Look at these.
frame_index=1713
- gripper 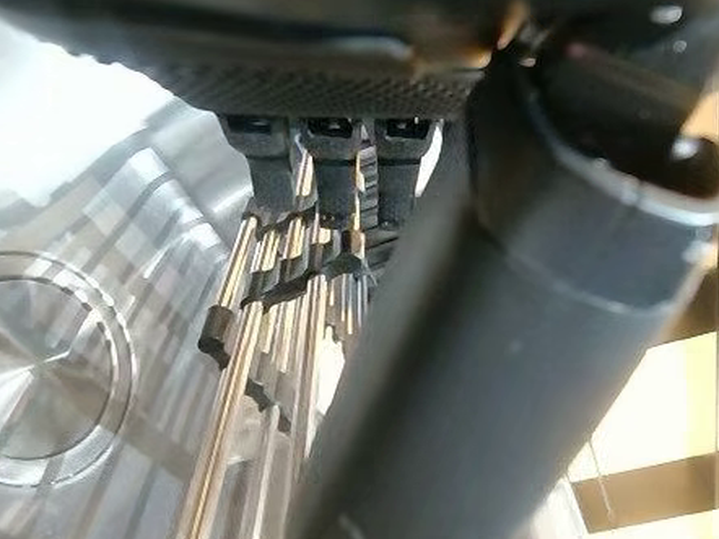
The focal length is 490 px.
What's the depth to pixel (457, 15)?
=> Approx. 5.0cm.
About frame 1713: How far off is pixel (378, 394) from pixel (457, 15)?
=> Approx. 4.6cm.
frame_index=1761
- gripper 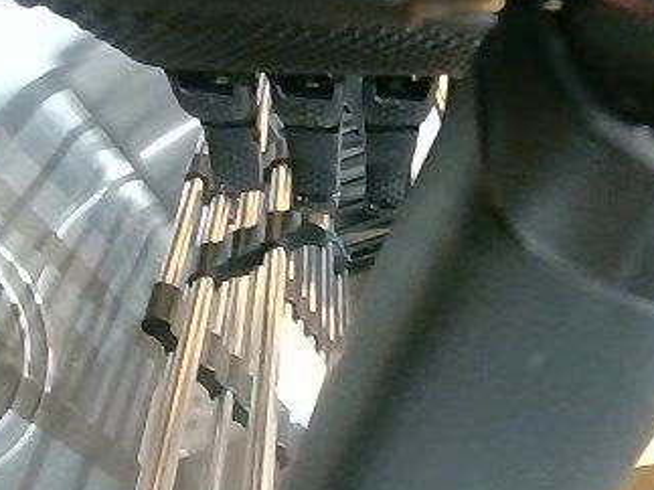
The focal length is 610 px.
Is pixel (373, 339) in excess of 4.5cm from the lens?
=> Yes.
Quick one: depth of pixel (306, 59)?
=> Approx. 8.5cm.
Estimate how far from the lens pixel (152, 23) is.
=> Approx. 7.4cm.
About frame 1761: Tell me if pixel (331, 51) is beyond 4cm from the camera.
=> Yes.
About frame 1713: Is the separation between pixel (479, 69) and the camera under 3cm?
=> No.
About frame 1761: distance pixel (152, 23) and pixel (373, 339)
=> Approx. 4.4cm.
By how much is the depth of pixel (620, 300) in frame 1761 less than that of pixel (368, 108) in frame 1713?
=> 3.4cm.
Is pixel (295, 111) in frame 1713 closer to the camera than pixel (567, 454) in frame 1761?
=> No.
